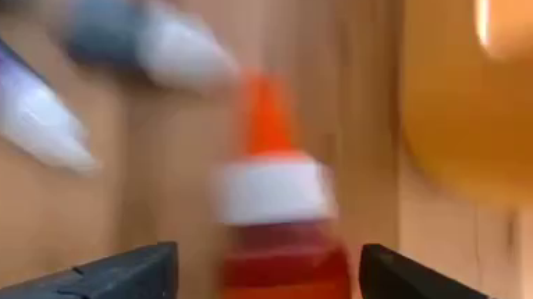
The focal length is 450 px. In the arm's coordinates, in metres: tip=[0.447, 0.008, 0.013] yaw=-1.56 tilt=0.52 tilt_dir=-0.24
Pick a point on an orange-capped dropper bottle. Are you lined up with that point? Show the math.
Orange-capped dropper bottle: pixel (279, 283)
Going straight down, the gripper lands at: (274, 262)
Error right in the picture ≈ -0.002 m
Error up in the picture ≈ -0.005 m
Picture right, in the arm's axes = (cos(yaw), sin(yaw)) = (cos(-1.56), sin(-1.56)) = (0.011, -1.000)
Picture up, in the arm's axes = (-sin(yaw), cos(yaw)) = (1.000, 0.011)
Move = error right * picture right + error up * picture up = -0.002 * (0.011, -1.000) + (-0.005) * (1.000, 0.011) = (-0.005, 0.002) m
Goal = tip + move = (0.447, 0.008) + (-0.005, 0.002) = (0.442, 0.010) m
Length of the move = sqrt((-0.005)^2 + 0.002^2) = 0.005 m
Lined up (within 0.02 m)? 0.005 < 0.02, so yes
